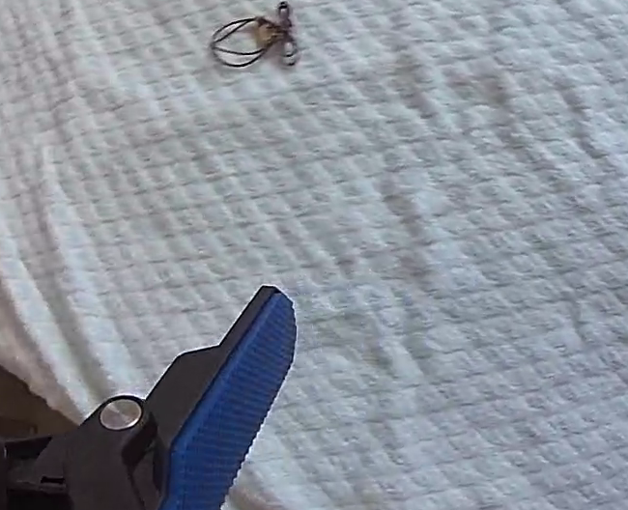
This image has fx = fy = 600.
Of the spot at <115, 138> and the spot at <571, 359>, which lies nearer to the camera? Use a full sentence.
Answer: Comparing how far the spot at <115, 138> and the spot at <571, 359> are from the camera, the nearer is the spot at <571, 359>.
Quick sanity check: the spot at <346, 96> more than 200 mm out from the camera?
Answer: yes
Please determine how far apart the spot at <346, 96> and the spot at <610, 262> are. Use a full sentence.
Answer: The straight-line distance between the spot at <346, 96> and the spot at <610, 262> is 226 mm.
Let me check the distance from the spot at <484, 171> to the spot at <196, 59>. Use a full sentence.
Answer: In the real scene, the spot at <484, 171> and the spot at <196, 59> are separated by 252 mm, point to point.
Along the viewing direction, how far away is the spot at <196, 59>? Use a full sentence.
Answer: Judging by eye, the spot at <196, 59> is 470 mm from the camera.
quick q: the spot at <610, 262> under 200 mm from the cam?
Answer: no
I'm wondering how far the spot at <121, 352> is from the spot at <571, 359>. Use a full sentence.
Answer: Measured point to point, the spot at <571, 359> and the spot at <121, 352> are 330 mm apart.
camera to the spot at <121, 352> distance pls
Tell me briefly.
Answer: The depth of the spot at <121, 352> is 445 mm.
